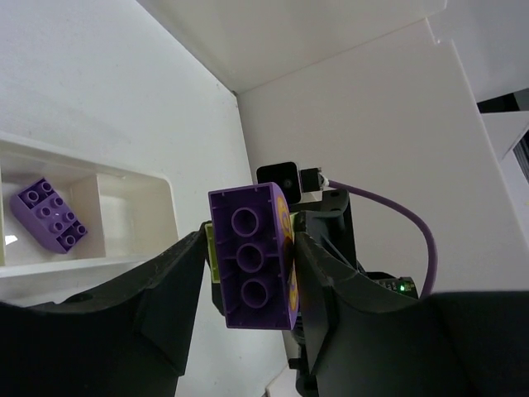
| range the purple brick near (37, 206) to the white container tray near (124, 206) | 121 millimeters |
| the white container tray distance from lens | 386 millimeters |
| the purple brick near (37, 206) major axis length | 60 millimeters |
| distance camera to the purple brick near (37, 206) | 267 millimeters |
